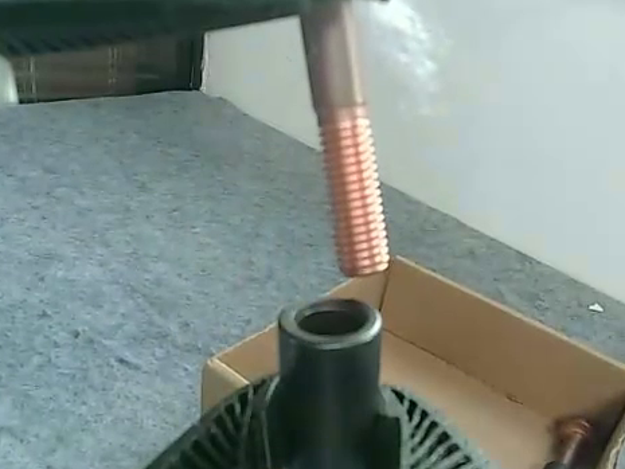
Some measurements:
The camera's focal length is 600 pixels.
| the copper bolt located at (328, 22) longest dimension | 4.7 cm. |
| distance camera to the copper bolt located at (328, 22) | 10.4 cm. |
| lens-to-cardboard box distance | 34.2 cm. |
